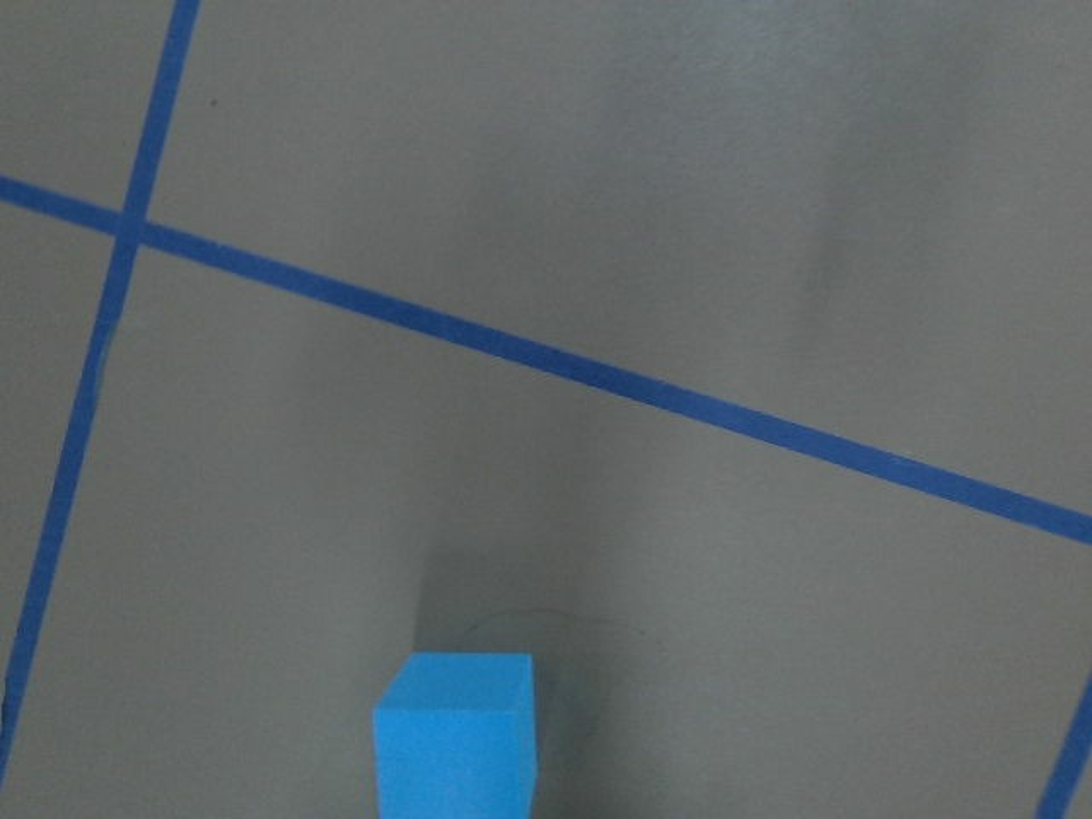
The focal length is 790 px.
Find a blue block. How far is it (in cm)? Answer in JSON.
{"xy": [453, 720], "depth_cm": 26.9}
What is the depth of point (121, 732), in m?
0.336
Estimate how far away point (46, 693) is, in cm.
33.8
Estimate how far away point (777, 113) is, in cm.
29.5
